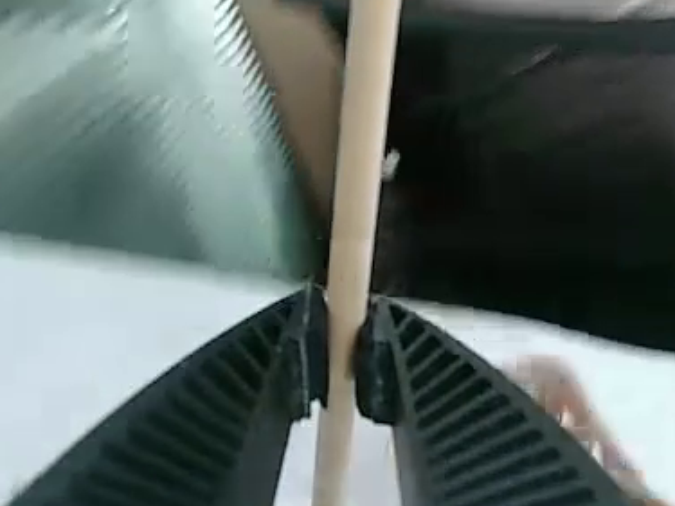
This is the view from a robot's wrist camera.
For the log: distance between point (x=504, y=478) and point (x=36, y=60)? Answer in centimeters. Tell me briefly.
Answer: Roughly 100.7 cm.
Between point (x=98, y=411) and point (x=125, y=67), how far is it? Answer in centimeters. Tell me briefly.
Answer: It's about 61.4 cm.
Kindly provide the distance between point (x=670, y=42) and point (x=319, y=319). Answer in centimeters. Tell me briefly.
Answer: Somewhere around 46.1 cm.
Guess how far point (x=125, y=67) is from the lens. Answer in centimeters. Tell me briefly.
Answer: 105.4 cm, roughly.
